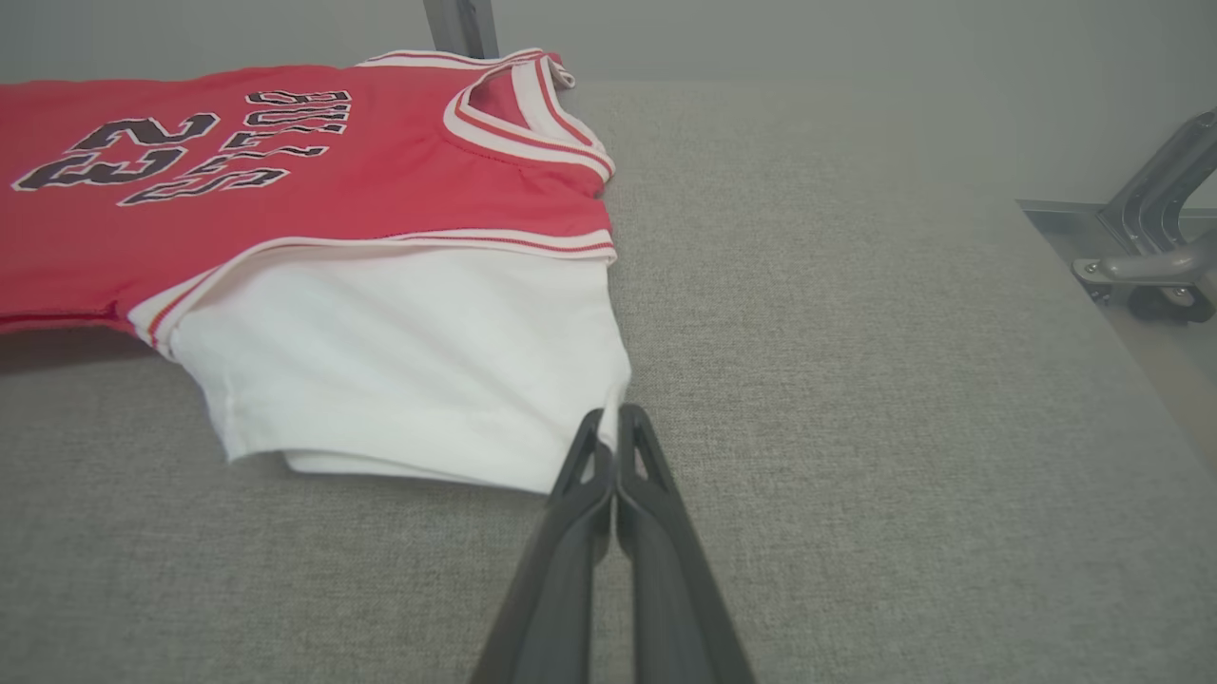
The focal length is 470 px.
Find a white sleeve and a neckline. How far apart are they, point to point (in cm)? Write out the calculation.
White sleeve: at (429, 370), depth: about 13.2 cm
Neckline: at (533, 105), depth: about 23.9 cm
Offset in the image plane: about 12.9 cm
Depth offset = 23.9 - 13.2 = 10.7 cm
Total distance = sqrt(offset in the image plane^2 + depth offset^2) = sqrt(12.9^2 + 10.7^2) = 16.8 cm
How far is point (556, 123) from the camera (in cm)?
23.3
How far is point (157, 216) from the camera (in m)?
0.164
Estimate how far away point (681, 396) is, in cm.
16.1
